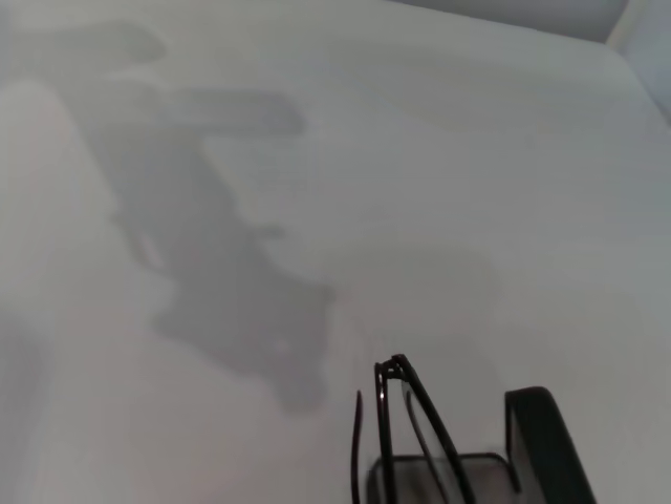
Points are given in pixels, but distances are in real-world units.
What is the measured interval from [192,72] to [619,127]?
1.104ft

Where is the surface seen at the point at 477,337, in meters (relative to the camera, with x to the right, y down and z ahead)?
(0.069, 0.043, 0.327)

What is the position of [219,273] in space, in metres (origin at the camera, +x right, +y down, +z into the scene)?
(-0.060, 0.010, 0.311)

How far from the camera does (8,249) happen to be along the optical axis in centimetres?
29.0

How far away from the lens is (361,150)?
40.6cm

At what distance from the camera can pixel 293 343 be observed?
29.5cm

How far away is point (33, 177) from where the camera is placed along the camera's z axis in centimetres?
32.1

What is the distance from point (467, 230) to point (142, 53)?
23.8 centimetres

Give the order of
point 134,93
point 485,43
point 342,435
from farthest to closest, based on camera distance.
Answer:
point 485,43, point 134,93, point 342,435

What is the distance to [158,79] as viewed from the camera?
402mm

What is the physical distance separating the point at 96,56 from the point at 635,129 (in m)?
0.411

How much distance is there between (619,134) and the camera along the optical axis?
0.508 m

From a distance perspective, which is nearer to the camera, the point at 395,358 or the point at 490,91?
the point at 395,358

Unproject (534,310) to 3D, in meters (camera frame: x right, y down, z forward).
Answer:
(0.105, 0.031, 0.351)

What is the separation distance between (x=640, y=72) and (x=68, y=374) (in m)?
0.545

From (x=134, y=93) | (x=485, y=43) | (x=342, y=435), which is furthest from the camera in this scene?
(x=485, y=43)

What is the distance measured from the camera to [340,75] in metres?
0.465

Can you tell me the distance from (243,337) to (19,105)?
0.622 ft

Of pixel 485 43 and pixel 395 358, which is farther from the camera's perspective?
pixel 485 43

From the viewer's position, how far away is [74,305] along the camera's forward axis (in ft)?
0.918

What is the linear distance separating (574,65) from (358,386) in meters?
0.421

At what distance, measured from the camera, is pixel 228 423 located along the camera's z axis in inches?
10.31

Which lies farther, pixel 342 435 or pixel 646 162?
pixel 646 162
